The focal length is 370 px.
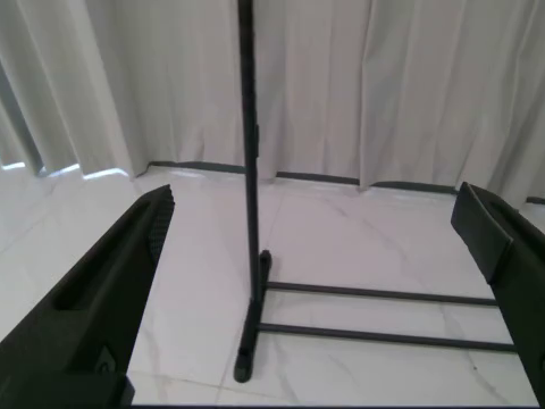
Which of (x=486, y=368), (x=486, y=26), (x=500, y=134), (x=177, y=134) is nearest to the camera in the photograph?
(x=486, y=368)

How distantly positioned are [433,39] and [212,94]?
791 millimetres

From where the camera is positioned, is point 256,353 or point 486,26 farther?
point 486,26

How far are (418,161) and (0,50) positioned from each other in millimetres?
1515

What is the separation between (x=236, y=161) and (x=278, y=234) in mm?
430

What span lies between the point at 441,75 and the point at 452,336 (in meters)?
0.846

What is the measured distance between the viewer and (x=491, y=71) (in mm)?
1187

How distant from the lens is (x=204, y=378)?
0.820 meters

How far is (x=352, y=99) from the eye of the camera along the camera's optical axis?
4.335ft

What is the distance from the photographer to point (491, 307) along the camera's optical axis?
3.199ft

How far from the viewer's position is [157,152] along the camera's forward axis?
1.594 m

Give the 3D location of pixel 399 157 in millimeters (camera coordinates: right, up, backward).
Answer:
(494, 183, -1418)

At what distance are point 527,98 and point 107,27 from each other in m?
1.421

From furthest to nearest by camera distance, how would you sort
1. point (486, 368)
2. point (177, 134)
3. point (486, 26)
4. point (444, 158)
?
point (177, 134) → point (444, 158) → point (486, 26) → point (486, 368)

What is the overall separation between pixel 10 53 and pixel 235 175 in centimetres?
87.1

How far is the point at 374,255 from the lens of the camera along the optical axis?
45.44 inches

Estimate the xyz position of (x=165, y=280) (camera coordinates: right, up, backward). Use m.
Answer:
(-0.305, -0.217, -1.063)

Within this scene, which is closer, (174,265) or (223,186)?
(174,265)

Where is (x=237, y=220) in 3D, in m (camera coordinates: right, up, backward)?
(-0.119, -0.058, -1.300)

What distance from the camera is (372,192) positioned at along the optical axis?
1445mm

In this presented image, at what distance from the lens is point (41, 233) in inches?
48.57

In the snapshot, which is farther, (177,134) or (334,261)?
(177,134)

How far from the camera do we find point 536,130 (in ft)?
3.839
